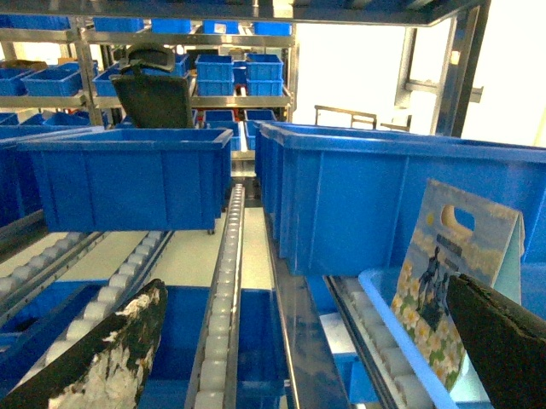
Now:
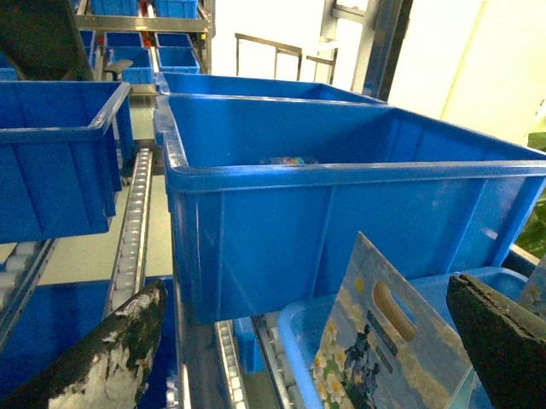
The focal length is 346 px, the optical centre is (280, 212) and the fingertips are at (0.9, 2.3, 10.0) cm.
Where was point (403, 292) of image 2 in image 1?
[463, 201]
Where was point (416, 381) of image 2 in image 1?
[477, 261]
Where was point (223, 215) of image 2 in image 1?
[320, 169]
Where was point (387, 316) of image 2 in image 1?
[453, 229]
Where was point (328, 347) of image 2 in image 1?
[404, 285]
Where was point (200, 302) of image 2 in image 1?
[295, 246]
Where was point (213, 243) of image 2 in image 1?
[311, 192]
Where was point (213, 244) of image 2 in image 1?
[311, 194]
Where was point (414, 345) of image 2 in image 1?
[474, 236]
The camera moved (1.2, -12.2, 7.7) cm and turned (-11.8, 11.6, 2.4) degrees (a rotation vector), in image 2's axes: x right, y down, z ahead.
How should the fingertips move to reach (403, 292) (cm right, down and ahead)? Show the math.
In image 1: (463, 201)
Lens distortion: small
Corrected for the turn = (463, 201) rotated by (11.8, -11.6, -2.4) degrees = (383, 126)
Parallax in y = 126 - 292 = -166 px
Pixels from centre = 126 - 212 = -86 px
Depth = (focal length × move down - pixels from centre × move ahead) / parallax = (346 × (-12.2) - (-86) × 7.7) / (-166) = (-4221.2 - (-662.2)) / (-166) = -3559 / (-166) = 21.4 cm
Right of the camera = (x - centre x) × depth / focal length = (403 - 280) × 21.4 / 346 = 7.6 cm
Down from the camera = (y - centre y) × depth / focal length = (292 - 212) × 21.4 / 346 = 4.9 cm
Offset = (right, down, depth) - fingertips = (7.6, 4.9, 21.4) - (0.9, 2.3, 10.0) = (6.7, 2.6, 11.4) cm
If I closed now, would that point be between the fingertips? no
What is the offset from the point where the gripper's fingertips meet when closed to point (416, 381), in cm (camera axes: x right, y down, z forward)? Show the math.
In image 1: (477, 261)
Lens distortion: small
Corrected for the turn = (477, 261) rotated by (11.8, -11.6, -2.4) degrees = (392, 182)
Parallax in y = 182 - 381 = -199 px
Pixels from centre = 182 - 212 = -30 px
Depth = (focal length × move down - pixels from centre × move ahead) / parallax = (346 × (-12.2) - (-30) × 7.7) / (-199) = (-4221.2 - (-231)) / (-199) = -3990.2 / (-199) = 20.1 cm
Right of the camera ≈ 8.0 cm
Down from the camera ≈ 10.0 cm
Offset = (right, down, depth) - fingertips = (8.0, 10.0, 20.1) - (0.9, 2.3, 10.0) = (7.1, 7.7, 10.1) cm
If I closed now, would that point be between the fingertips? no
